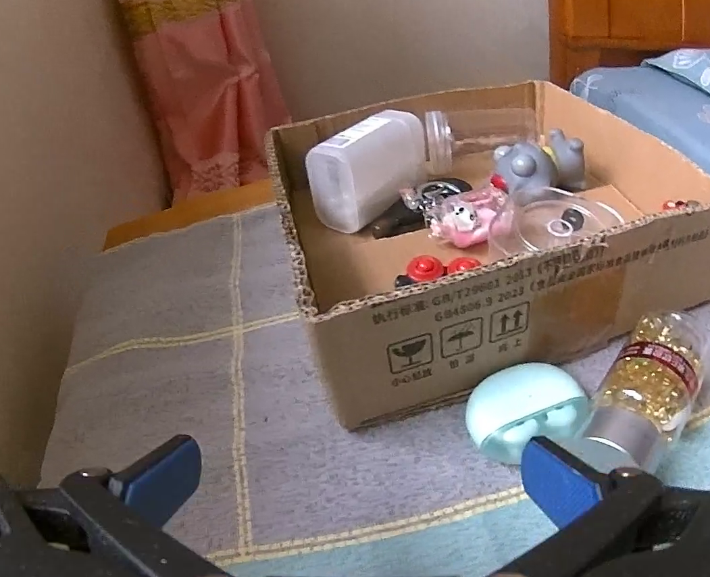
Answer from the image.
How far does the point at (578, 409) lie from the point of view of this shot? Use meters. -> About 0.211 meters
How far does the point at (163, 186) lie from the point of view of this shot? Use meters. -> About 0.889 meters
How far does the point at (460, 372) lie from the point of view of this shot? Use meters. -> About 0.234 meters
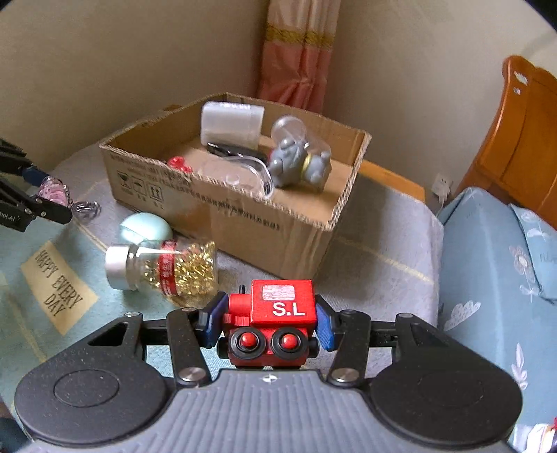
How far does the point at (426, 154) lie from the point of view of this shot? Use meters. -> About 0.967 meters
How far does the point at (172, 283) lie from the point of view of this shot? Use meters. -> About 0.187 meters
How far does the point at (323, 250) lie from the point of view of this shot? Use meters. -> About 0.195 meters
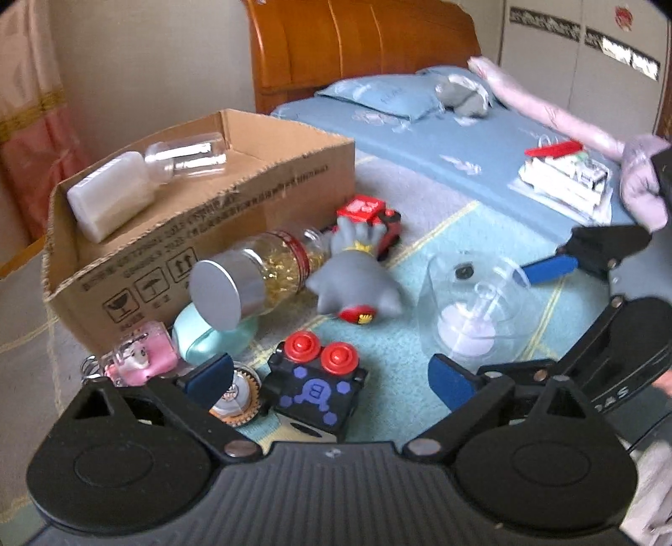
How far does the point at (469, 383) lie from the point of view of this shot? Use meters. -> About 0.101 meters
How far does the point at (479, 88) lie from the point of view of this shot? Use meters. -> About 0.906 meters
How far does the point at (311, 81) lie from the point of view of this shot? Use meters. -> About 1.039 meters
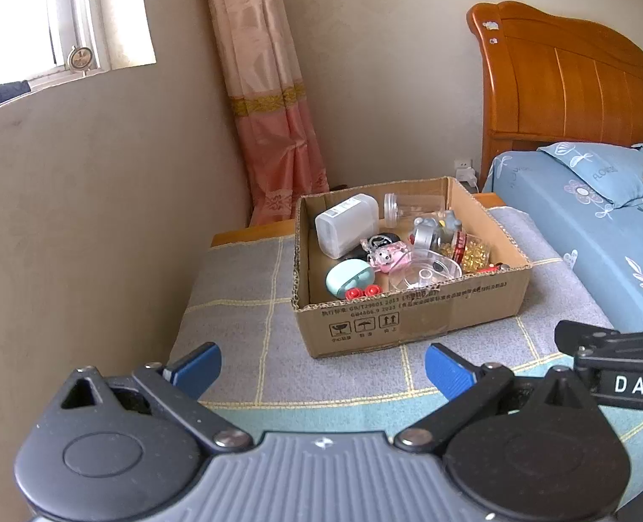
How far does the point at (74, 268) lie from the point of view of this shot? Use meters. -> About 0.279 meters
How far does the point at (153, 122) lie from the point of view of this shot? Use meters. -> About 0.468 meters
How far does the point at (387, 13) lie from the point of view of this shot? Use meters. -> About 0.900 meters
